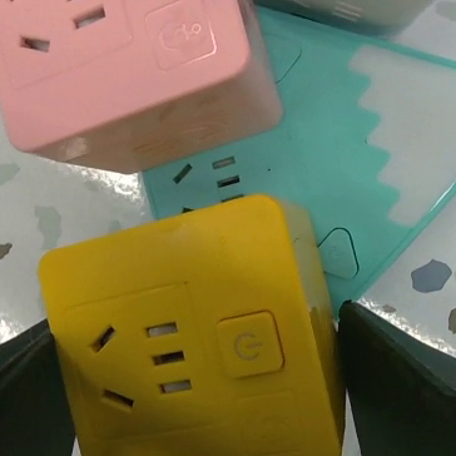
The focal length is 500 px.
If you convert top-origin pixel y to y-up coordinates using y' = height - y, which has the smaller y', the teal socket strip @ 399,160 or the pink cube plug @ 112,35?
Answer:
the teal socket strip
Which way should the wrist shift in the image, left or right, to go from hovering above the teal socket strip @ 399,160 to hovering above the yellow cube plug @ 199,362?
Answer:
left
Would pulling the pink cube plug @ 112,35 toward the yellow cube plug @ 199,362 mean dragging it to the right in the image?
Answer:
yes
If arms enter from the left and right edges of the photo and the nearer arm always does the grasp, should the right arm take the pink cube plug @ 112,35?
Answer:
no
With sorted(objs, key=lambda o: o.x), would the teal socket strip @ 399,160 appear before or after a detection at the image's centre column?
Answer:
after
